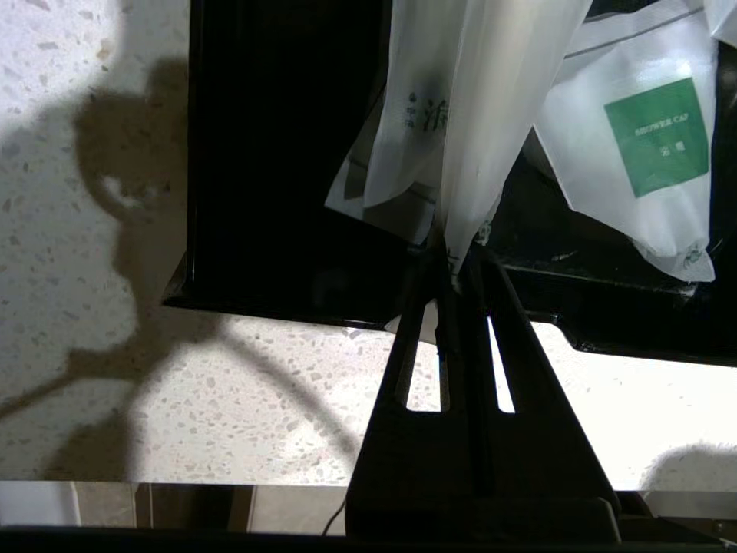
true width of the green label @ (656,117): 2.7 cm.
